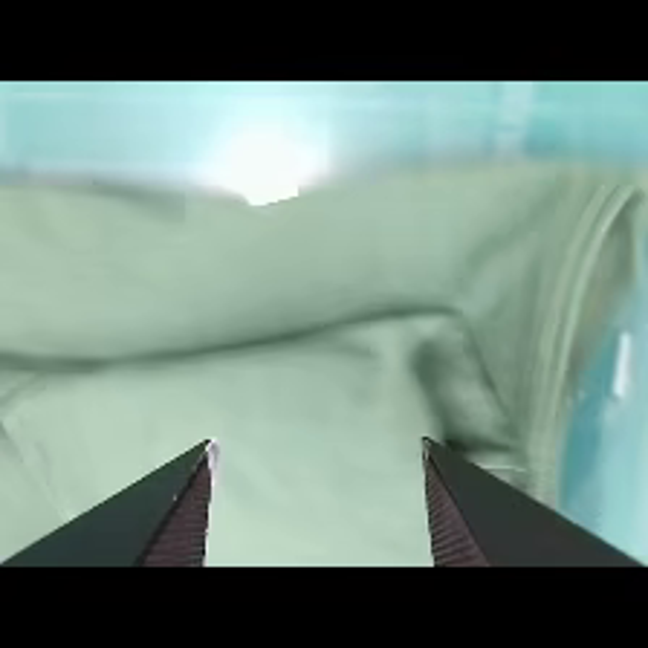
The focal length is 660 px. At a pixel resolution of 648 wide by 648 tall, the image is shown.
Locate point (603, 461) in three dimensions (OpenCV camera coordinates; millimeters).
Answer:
(135, 43, 279)

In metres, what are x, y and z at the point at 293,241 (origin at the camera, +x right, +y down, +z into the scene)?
(0.006, -0.054, 0.303)

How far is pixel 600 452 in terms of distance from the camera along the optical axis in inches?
10.99

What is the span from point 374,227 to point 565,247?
78mm

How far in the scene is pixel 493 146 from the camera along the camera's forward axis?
0.270m

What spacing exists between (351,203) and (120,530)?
0.690 feet

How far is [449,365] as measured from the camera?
29.2cm

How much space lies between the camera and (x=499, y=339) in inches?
11.14

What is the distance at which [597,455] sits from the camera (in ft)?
0.918

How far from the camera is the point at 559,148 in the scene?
0.861 ft

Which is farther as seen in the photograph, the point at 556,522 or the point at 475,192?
the point at 475,192

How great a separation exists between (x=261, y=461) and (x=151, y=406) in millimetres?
65

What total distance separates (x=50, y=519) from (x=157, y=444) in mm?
88

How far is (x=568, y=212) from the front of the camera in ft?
0.869

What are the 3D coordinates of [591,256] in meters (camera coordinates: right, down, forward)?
(0.124, -0.042, 0.265)

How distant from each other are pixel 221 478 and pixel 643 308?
20.6cm

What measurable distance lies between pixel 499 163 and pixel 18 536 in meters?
0.326

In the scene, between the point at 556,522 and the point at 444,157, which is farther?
the point at 444,157

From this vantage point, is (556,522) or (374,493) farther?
(374,493)

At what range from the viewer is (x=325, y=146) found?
0.956ft

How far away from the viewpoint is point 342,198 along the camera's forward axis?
0.293 meters
